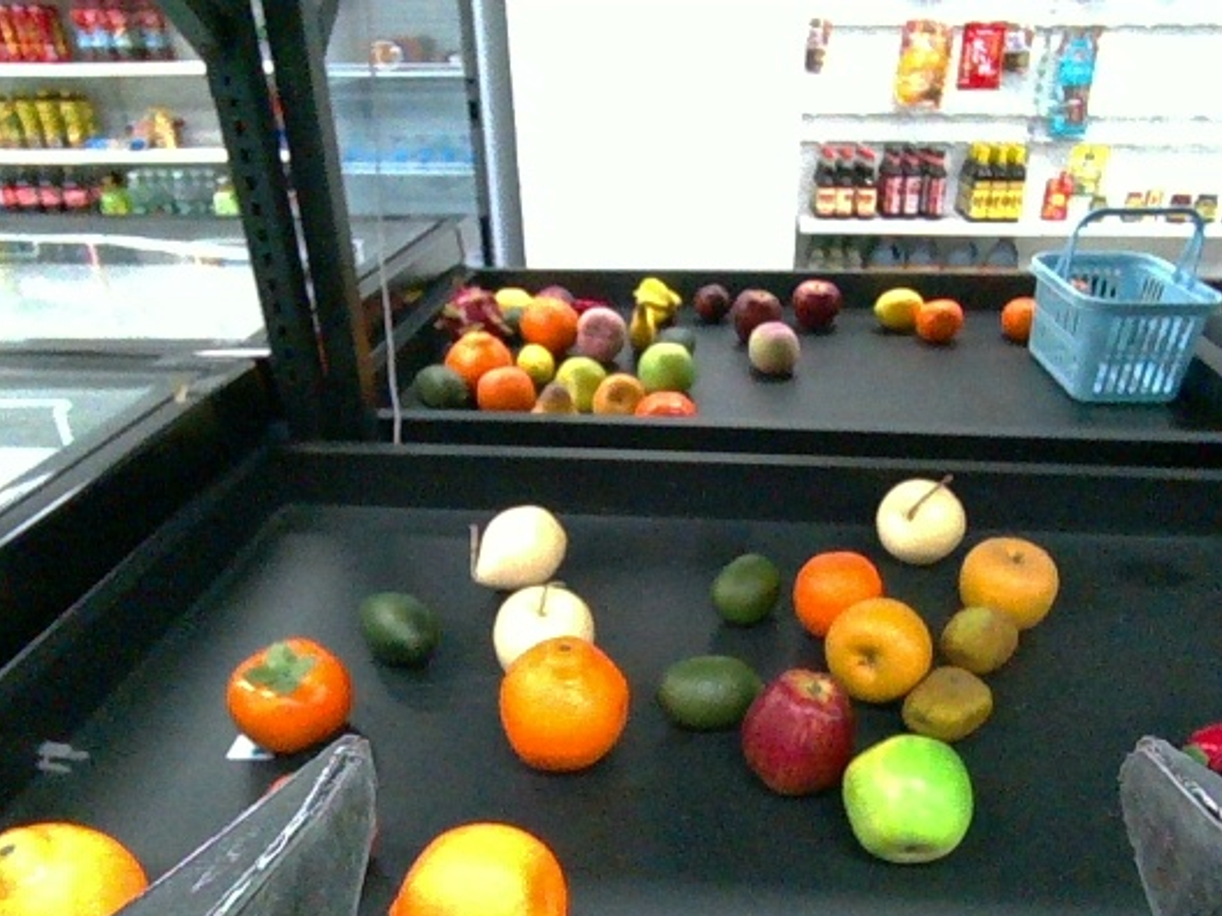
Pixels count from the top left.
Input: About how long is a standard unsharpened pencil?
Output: A standard unsharpened pencil is about 19 centimetres long.
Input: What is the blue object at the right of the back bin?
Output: A plastic shopping basket
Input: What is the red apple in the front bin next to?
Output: The red apple is next to a bright green apple.
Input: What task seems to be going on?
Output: A gripper seems to be about to pick up fruit from a black display shelf in a store.
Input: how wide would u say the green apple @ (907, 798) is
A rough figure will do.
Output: 84 millimetres
